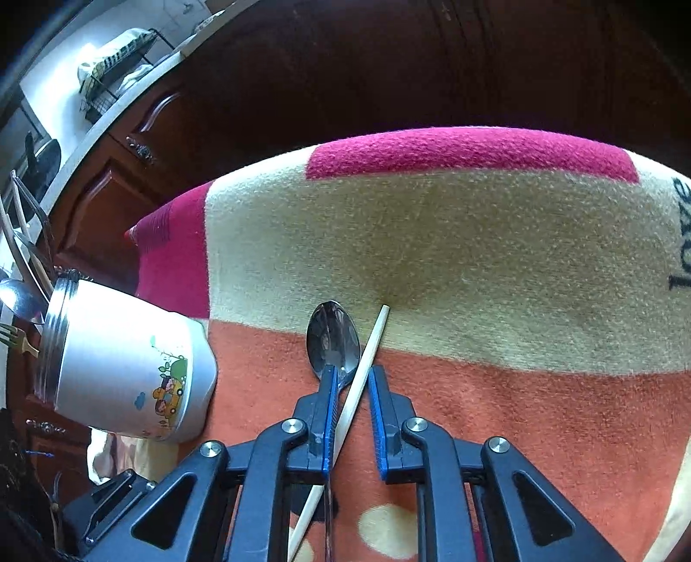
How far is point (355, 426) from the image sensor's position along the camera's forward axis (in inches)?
4.74

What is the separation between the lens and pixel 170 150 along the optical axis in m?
0.584

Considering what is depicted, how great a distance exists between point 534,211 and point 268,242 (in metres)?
0.136

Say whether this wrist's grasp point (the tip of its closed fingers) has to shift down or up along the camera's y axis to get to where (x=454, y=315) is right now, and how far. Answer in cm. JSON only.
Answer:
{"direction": "up", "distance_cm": 3.3}

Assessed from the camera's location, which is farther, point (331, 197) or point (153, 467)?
point (153, 467)

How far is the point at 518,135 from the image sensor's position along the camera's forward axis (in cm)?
7.7

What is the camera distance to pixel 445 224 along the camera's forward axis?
0.102 m

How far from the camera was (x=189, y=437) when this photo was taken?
15.3cm

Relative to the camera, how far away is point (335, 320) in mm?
131

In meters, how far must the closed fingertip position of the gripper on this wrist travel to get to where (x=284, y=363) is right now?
0.042

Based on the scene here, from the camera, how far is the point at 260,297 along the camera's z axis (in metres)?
0.160

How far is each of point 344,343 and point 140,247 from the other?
12.05 inches

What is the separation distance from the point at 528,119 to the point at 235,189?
805mm

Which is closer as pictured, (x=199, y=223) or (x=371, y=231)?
(x=371, y=231)

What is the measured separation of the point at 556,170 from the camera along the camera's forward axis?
70 millimetres

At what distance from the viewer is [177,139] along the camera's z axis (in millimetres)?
594

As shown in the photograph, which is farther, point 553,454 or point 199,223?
point 199,223

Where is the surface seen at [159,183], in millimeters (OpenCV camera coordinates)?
(-570, -374, 588)

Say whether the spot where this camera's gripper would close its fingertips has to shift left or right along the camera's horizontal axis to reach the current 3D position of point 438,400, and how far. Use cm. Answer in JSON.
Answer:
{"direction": "right", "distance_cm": 3.9}

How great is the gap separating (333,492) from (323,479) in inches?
2.44

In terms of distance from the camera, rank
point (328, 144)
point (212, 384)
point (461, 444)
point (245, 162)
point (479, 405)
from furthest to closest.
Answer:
1. point (245, 162)
2. point (212, 384)
3. point (328, 144)
4. point (479, 405)
5. point (461, 444)

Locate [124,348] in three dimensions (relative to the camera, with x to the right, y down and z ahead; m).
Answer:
(-0.127, 0.023, 0.110)

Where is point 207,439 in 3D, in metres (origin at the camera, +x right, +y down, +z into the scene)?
(-0.101, 0.094, 0.155)

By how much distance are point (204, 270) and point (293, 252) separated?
91mm

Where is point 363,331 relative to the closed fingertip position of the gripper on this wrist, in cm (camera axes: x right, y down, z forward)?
(0.6, -2.5, 0.3)

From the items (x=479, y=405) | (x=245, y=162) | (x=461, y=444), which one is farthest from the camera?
(x=245, y=162)
